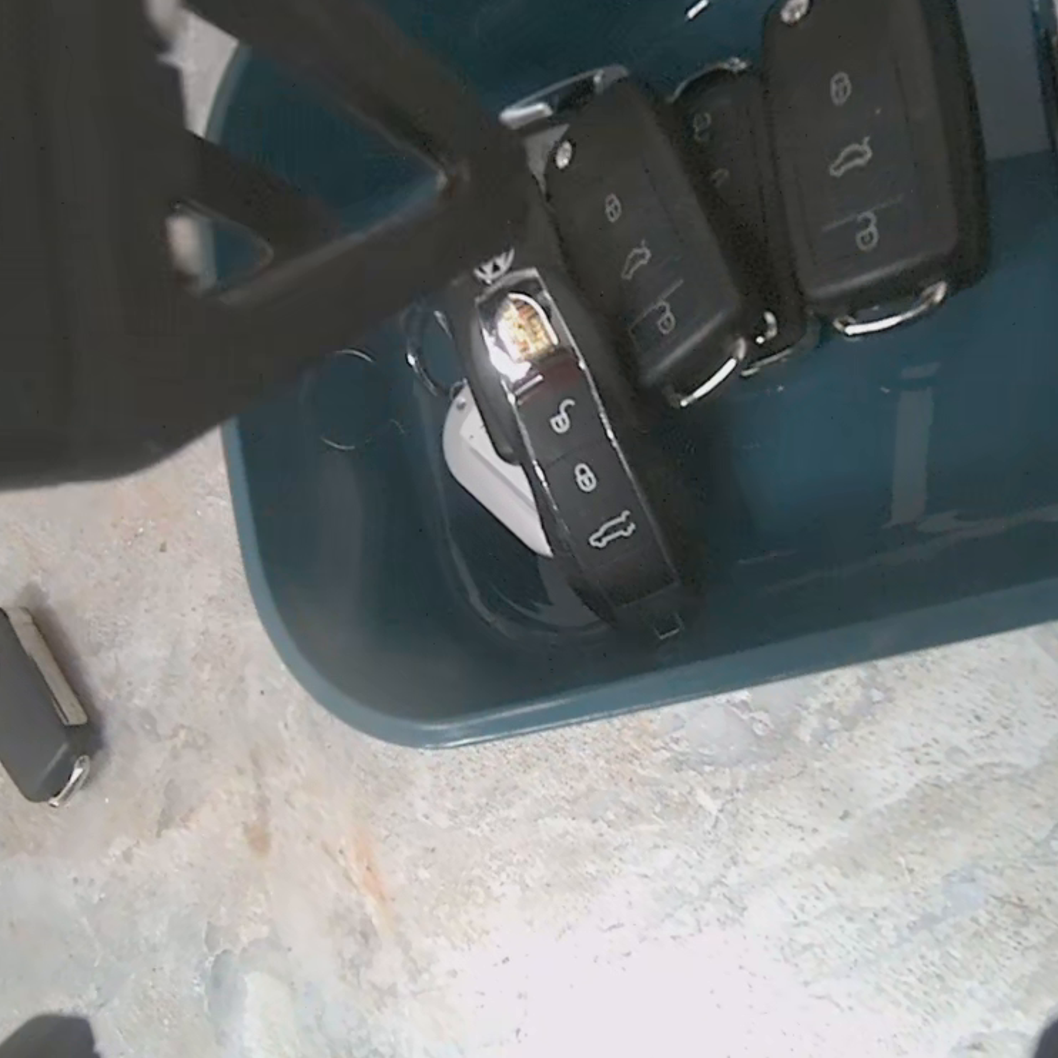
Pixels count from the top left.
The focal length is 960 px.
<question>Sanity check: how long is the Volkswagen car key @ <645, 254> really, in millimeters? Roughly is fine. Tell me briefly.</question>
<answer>Roughly 69mm at its longest.</answer>
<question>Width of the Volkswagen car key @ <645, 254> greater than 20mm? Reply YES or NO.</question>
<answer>YES</answer>
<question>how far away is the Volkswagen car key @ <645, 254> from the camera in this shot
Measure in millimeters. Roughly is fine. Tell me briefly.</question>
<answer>207mm or so.</answer>
